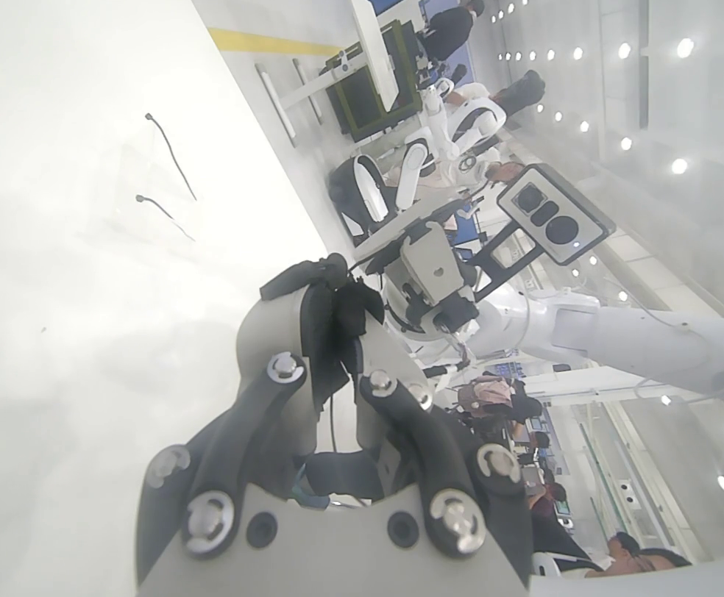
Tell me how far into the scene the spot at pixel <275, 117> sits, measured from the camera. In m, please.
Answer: 1.929 metres
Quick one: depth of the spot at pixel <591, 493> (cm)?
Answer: 494.6 centimetres
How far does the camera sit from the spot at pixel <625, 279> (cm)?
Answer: 486.4 centimetres
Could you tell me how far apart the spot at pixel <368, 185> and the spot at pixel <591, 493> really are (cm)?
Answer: 548.3 centimetres
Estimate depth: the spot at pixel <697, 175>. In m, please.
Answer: 4.175 metres
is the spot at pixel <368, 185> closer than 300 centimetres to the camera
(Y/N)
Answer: Y
